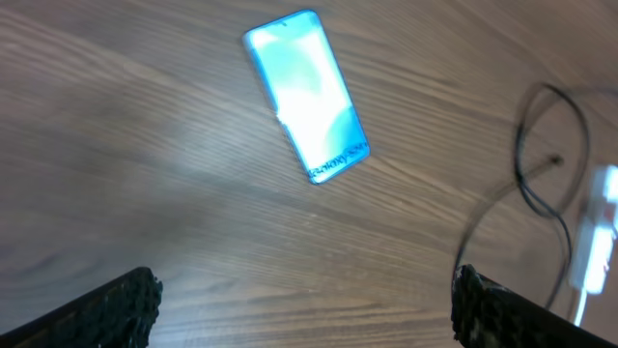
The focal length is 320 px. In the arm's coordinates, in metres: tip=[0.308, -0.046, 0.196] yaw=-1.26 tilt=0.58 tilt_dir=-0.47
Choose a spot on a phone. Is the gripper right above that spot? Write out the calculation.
Phone: at (288, 47)
Spot straight below the gripper: (211, 199)
Error right in the picture ≈ 0.066 m
Error up in the picture ≈ 0.141 m
Picture right, in the arm's axes = (cos(yaw), sin(yaw)) = (cos(-1.26), sin(-1.26)) = (0.306, -0.952)
Picture up, in the arm's axes = (-sin(yaw), cos(yaw)) = (0.952, 0.306)
Move = error right * picture right + error up * picture up = 0.066 * (0.306, -0.952) + 0.141 * (0.952, 0.306) = (0.154, -0.020) m
Target = tip + move = (0.308, -0.046) + (0.154, -0.020) = (0.462, -0.066) m
Length of the move = sqrt(0.154^2 + (-0.020)^2) = 0.155 m
Lined up (within 0.02 m)? 0.155 >= 0.02, so no
